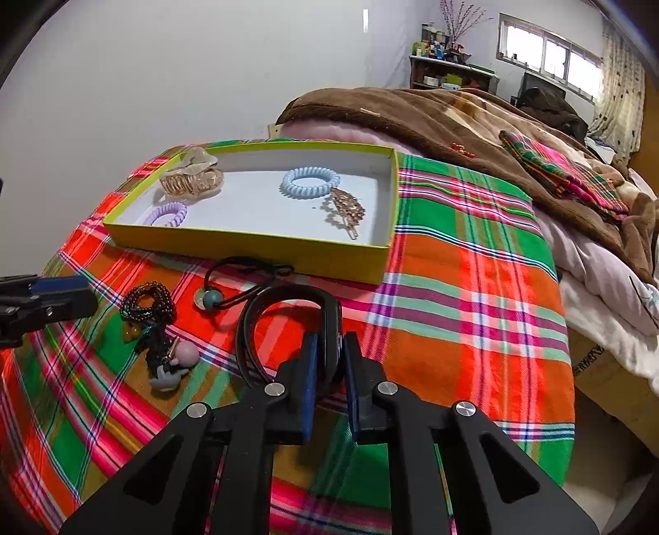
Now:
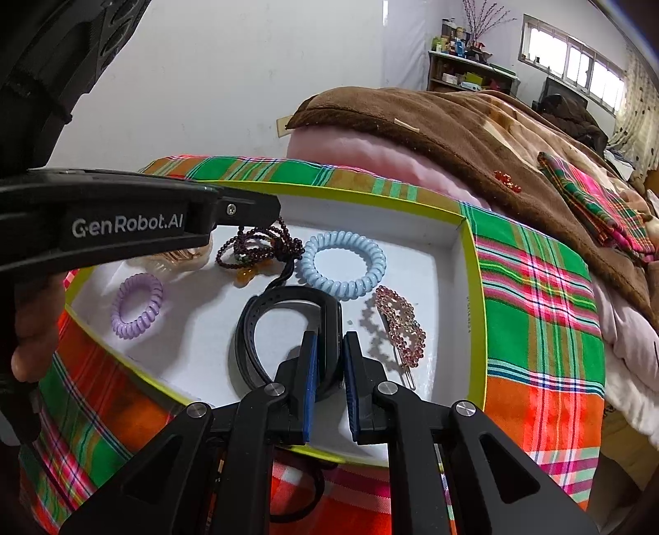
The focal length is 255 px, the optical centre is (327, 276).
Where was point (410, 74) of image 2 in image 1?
[392, 78]
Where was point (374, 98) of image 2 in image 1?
[346, 95]
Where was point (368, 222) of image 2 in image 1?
[329, 161]
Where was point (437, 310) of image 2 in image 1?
[376, 202]
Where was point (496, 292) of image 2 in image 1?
[424, 195]
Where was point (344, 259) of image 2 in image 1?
[312, 181]
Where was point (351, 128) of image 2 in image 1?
[327, 118]
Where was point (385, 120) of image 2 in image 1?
[353, 110]
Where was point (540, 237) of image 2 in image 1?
[476, 174]
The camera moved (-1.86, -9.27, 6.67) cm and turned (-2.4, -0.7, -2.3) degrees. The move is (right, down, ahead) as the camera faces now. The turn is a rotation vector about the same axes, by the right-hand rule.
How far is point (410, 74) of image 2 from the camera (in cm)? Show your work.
Same point in image 1: (392, 78)
Lens distortion: too large to triangulate
Depth ≈ 132.2 cm
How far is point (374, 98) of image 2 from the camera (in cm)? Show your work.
Same point in image 1: (346, 95)
Lens distortion: too large to triangulate
Depth ≈ 34.8 cm
